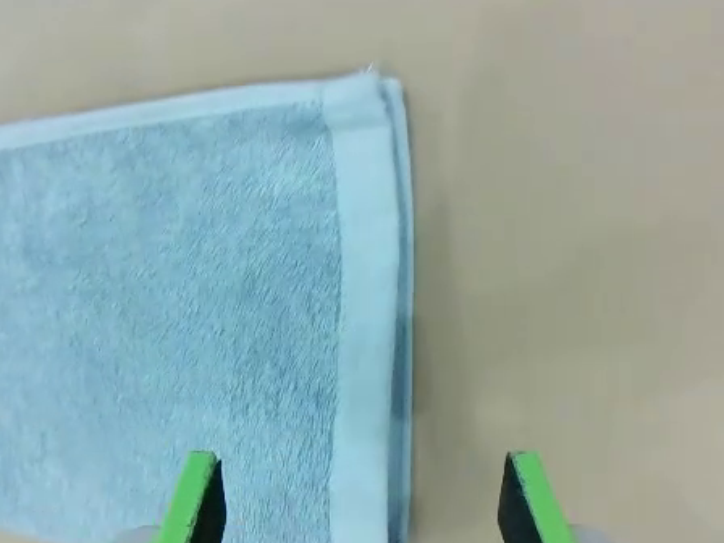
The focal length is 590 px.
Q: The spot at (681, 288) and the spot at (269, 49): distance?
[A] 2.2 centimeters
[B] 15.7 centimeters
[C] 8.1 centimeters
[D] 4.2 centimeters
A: [B] 15.7 centimeters
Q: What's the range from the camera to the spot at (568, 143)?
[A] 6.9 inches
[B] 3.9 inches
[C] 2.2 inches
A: [A] 6.9 inches
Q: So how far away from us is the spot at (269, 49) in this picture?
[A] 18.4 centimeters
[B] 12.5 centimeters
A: [A] 18.4 centimeters
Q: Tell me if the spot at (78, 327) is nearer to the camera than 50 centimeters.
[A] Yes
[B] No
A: [A] Yes
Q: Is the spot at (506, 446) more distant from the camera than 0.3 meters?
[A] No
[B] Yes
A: [A] No
